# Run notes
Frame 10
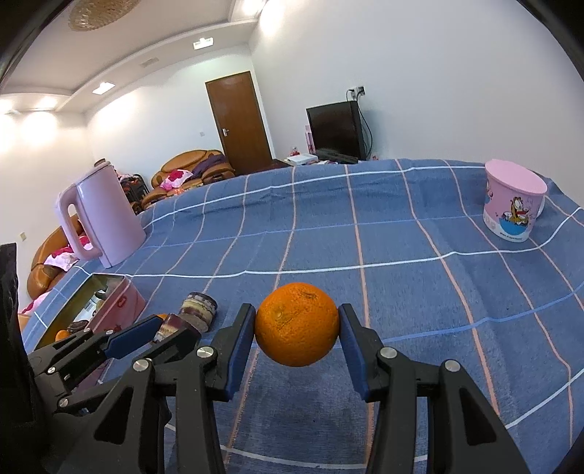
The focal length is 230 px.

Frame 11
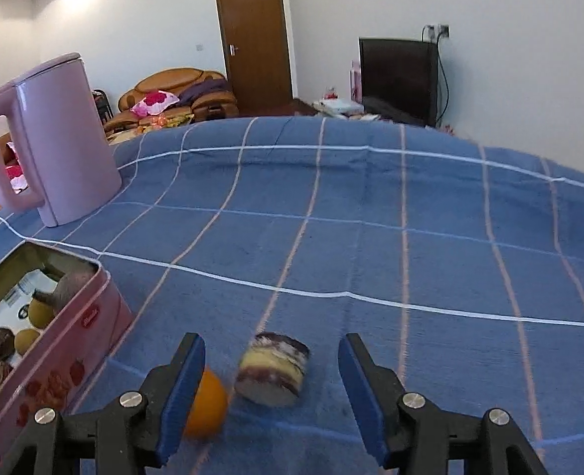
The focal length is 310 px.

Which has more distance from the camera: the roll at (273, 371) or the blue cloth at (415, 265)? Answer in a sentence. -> Of the blue cloth at (415, 265) and the roll at (273, 371), the camera is farther from the blue cloth.
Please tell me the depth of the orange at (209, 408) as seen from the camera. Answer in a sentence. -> The camera is separated from the orange at (209, 408) by 120 mm.
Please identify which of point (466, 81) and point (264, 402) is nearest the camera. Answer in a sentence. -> Comparing point (466, 81) and point (264, 402), the smaller distance from the camera belongs to point (264, 402).
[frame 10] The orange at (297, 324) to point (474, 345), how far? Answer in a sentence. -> A string stretched from the orange at (297, 324) to point (474, 345) would measure 139 mm.
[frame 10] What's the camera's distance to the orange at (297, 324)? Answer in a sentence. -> The orange at (297, 324) sits 100 mm from the camera.
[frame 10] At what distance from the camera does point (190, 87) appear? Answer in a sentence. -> In camera coordinates, point (190, 87) has a depth of 2981 mm.
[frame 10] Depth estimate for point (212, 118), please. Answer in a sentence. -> The scene depth at point (212, 118) is 3441 mm.
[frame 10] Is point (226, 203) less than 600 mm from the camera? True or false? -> true
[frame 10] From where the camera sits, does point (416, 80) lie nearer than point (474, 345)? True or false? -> false
